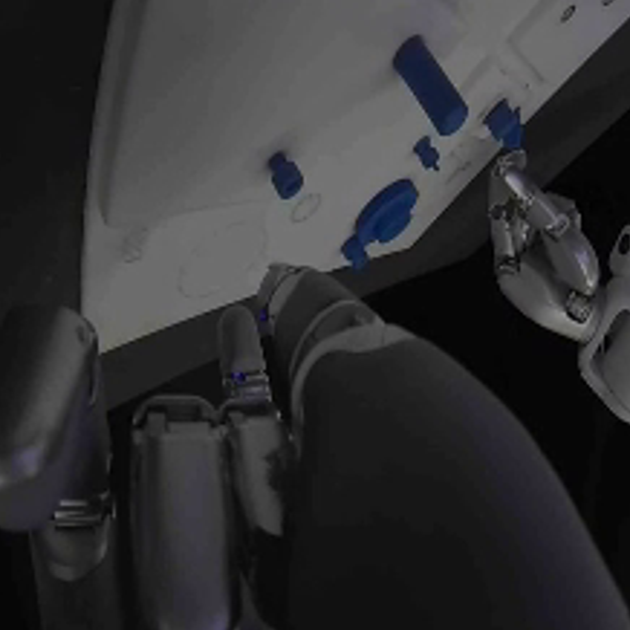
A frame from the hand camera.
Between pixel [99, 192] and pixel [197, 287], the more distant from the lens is pixel [197, 287].
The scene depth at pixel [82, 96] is 11.5 centimetres.
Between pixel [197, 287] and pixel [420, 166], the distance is 18.9 centimetres.
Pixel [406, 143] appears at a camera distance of 26.2 centimetres.
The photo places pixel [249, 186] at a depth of 17.7 centimetres.
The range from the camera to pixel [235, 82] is 12.8 centimetres.
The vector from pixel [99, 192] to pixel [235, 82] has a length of 6.2 centimetres.
